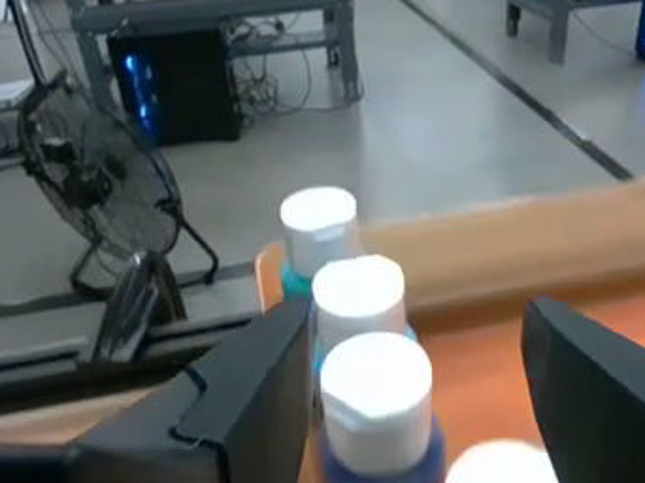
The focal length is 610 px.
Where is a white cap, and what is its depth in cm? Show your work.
Location: (376, 389)
Endpoints: (376, 333), (376, 474)
Apparent size = 474 - 333 = 141 px
Real size ≈ 3.3 cm
Distance = focal length × real size / apparent size = 610 × 3.3 / 141 = 14.3 cm
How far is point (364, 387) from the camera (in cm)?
14.2
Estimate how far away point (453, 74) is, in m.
3.20
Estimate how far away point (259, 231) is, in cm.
203.3
